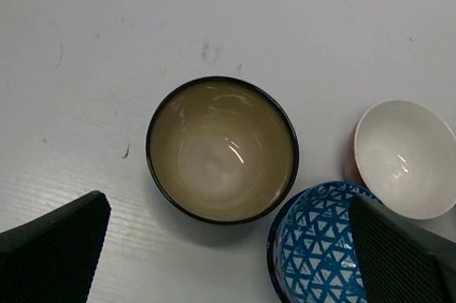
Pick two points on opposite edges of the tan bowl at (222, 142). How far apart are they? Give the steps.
Physical size: about 12.2 cm
Edges: (146, 149), (298, 149)
Size in the image = 298 - 146 = 152 px
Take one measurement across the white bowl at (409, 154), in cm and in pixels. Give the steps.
Physical size: about 11.5 cm
Edges: (364, 113), (454, 203)
Size in the image = sqrt((454 - 364)^2 + (203 - 113)^2) = 127 px
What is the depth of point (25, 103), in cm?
36.8
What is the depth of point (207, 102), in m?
0.360
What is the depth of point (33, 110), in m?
0.369
